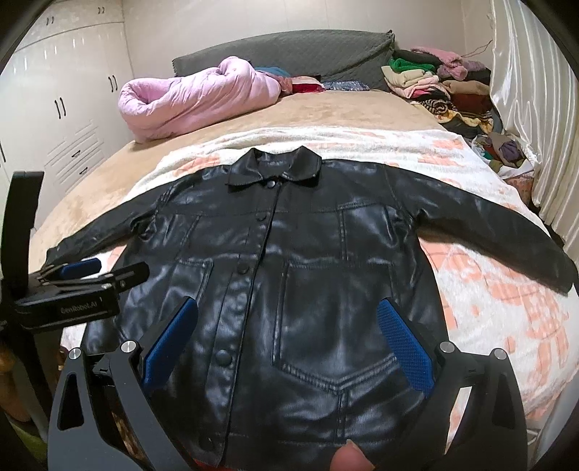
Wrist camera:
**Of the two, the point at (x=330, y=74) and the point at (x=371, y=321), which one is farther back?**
When the point at (x=330, y=74) and the point at (x=371, y=321) are compared by camera distance, the farther is the point at (x=330, y=74).

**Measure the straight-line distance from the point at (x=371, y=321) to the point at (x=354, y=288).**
The direct distance between the point at (x=371, y=321) and the point at (x=354, y=288) works out to 0.046 m.

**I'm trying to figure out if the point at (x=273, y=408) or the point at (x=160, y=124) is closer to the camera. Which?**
Looking at the point at (x=273, y=408) and the point at (x=160, y=124), what sits nearer the lens is the point at (x=273, y=408).

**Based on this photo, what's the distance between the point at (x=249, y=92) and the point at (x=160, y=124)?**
distance from the point at (x=249, y=92) to the point at (x=160, y=124) is roughly 0.493 m

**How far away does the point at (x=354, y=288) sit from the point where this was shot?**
From the viewpoint of this photo, the point at (x=354, y=288) is 0.244 m away.

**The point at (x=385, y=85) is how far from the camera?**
From the lens, the point at (x=385, y=85) is about 1.525 m away.

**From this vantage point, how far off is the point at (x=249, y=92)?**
Seen from the camera, the point at (x=249, y=92) lies at a depth of 0.972 m.

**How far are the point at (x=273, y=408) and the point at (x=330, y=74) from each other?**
The estimated distance from the point at (x=330, y=74) to the point at (x=273, y=408) is 2.174 m.

